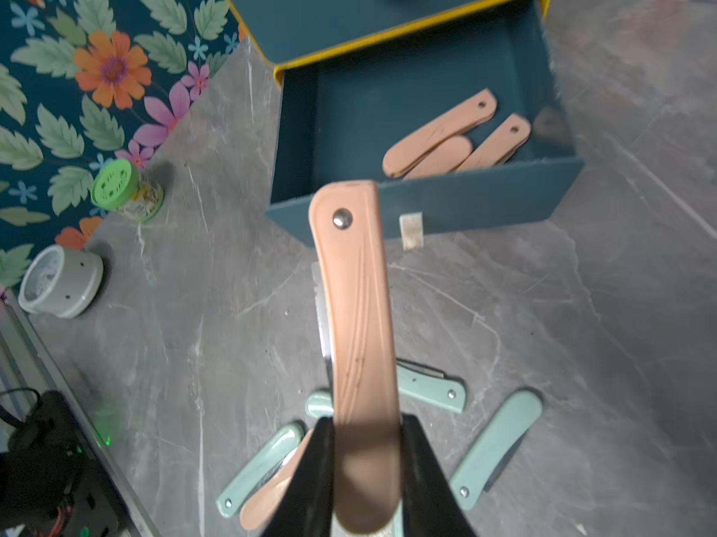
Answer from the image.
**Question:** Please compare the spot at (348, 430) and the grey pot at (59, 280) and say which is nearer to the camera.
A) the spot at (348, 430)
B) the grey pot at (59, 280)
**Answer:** A)

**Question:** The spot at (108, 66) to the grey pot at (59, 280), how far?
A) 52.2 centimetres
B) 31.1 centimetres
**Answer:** B)

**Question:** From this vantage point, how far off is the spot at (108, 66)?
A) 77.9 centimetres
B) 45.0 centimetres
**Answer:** B)

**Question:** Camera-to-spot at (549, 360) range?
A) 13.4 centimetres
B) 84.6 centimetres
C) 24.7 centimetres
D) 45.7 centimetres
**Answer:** C)

